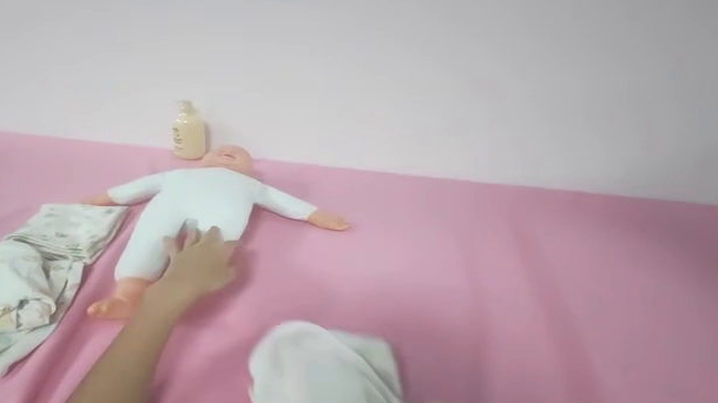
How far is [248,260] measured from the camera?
51.0 centimetres

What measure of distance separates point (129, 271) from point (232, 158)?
0.351 meters

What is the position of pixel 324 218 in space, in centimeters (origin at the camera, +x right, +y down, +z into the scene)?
(-6.2, 4.0, 64.4)

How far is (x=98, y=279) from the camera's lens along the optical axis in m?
0.382

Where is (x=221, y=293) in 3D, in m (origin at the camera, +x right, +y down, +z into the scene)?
(-0.174, 0.155, 0.432)

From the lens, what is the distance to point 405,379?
369mm

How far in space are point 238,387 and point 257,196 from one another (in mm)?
399

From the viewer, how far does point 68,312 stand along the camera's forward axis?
326 mm

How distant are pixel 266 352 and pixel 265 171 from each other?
0.646 m

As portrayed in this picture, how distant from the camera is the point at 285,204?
2.072 feet

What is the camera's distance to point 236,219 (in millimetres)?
525

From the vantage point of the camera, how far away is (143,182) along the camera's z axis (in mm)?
594

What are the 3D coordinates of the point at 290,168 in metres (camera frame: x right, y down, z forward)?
(-0.172, -0.109, 0.908)

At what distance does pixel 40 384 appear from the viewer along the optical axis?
0.840 ft

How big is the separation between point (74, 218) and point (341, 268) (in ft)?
1.391

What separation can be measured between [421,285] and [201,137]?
2.120ft

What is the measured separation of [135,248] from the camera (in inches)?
16.55

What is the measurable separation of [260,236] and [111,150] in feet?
1.901

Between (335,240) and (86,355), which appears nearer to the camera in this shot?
(86,355)

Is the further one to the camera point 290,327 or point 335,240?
point 335,240
